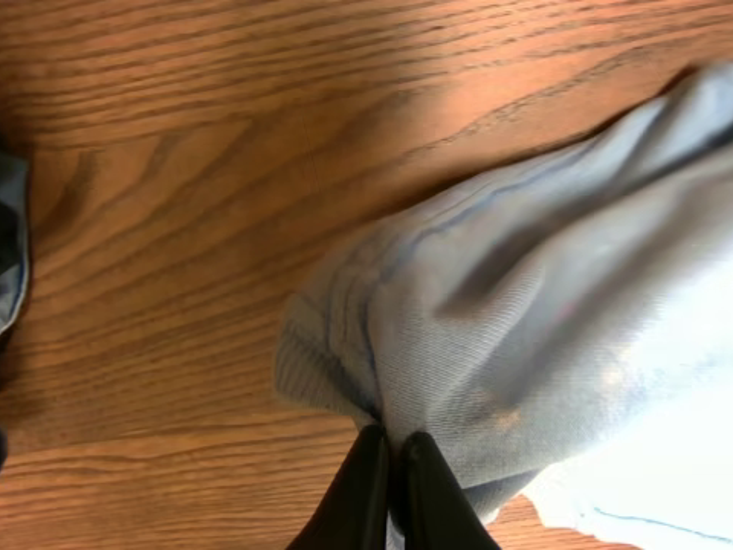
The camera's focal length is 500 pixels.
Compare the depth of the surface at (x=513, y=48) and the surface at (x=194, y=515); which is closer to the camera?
surface at (x=513, y=48)
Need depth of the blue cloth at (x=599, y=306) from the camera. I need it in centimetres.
18.2
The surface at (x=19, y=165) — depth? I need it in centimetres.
18.1
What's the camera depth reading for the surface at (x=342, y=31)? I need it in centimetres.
16.5
